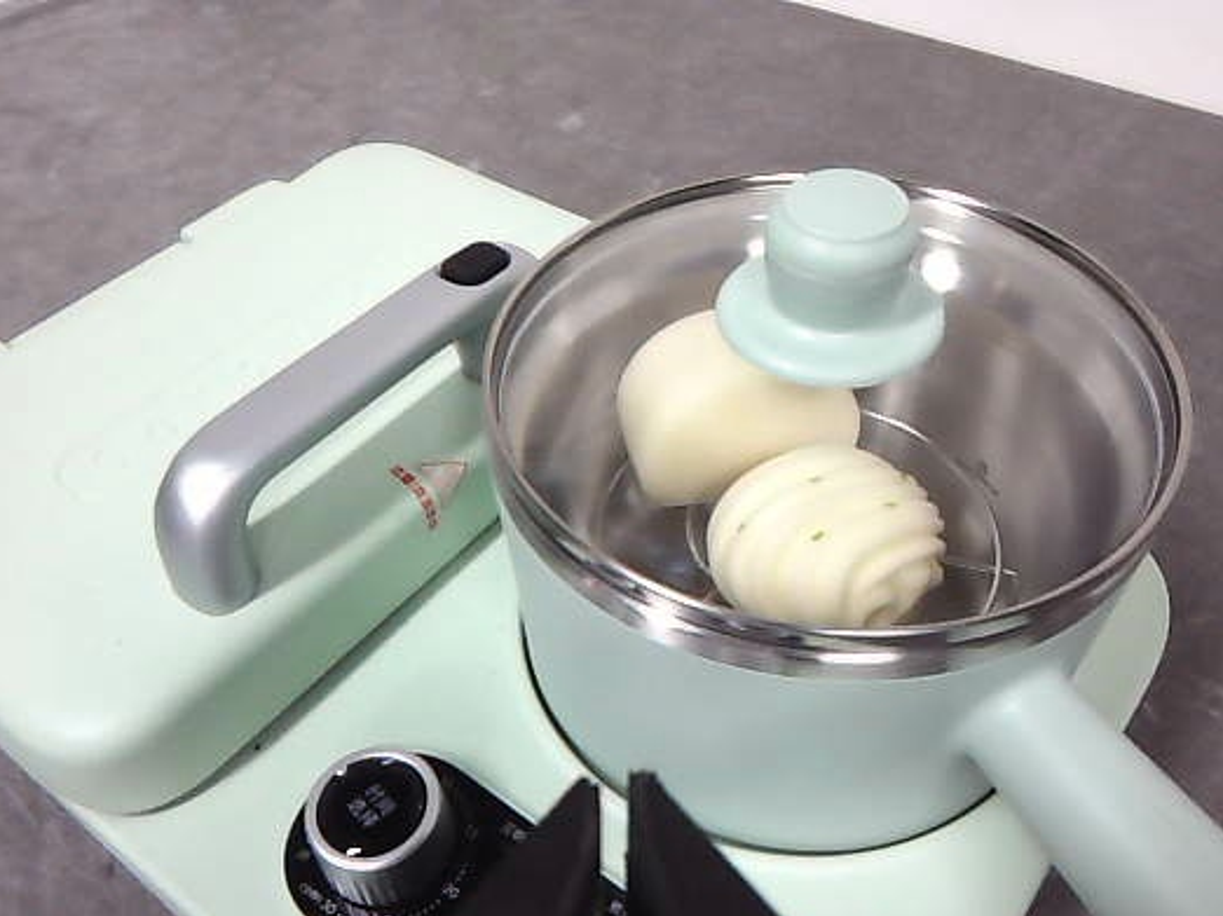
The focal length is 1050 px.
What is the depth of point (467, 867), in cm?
26.2
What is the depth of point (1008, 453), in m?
0.284
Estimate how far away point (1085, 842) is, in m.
0.200
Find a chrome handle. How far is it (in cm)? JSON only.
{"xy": [258, 434], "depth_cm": 26.3}
